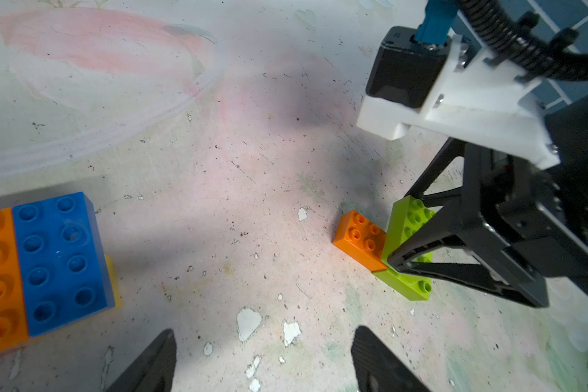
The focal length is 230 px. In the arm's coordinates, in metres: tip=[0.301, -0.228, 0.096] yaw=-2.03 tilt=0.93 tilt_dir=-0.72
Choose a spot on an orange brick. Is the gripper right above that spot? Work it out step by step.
Orange brick: at (359, 235)
Spot straight below the gripper: (224, 321)
Offset right in the picture ≈ 0.110 m
Offset up in the picture ≈ 0.062 m
Picture right, in the arm's axes = (cos(yaw), sin(yaw)) = (cos(-2.03), sin(-2.03)) = (-0.443, -0.896)
Picture up, in the arm's axes = (-sin(yaw), cos(yaw)) = (0.896, -0.443)
Move = offset right × picture right + offset up × picture up = 0.110 × (-0.443, -0.896) + 0.062 × (0.896, -0.443) = (0.007, -0.126) m
Target = tip + move = (0.301, -0.228) + (0.007, -0.126) = (0.308, -0.354) m
Length of the move = √(0.007² + (-0.126)²) = 0.126 m
Lined up (within 0.02 m)? 0.126 ≥ 0.02, so no
